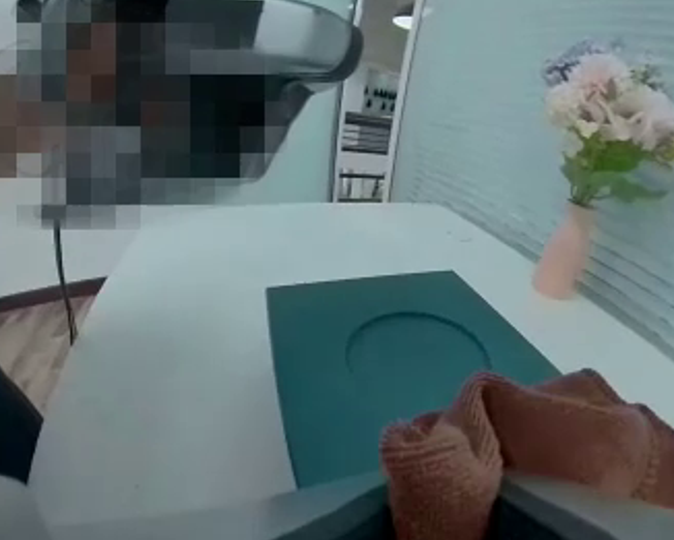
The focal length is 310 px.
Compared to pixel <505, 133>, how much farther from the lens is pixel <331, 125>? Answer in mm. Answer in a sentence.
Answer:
Compared with pixel <505, 133>, pixel <331, 125> is farther from the lens by 1335 millimeters.
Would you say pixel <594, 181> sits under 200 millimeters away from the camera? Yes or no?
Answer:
No.
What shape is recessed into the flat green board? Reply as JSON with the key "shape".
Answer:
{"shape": "circle"}
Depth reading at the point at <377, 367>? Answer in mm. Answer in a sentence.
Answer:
Judging by eye, the point at <377, 367> is 158 millimeters from the camera.
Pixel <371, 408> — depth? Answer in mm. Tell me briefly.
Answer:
Looking through the camera, pixel <371, 408> is about 134 millimeters away.
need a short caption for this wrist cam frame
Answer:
Gripper holding a cloth over a table
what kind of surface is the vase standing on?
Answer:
A white tabletop
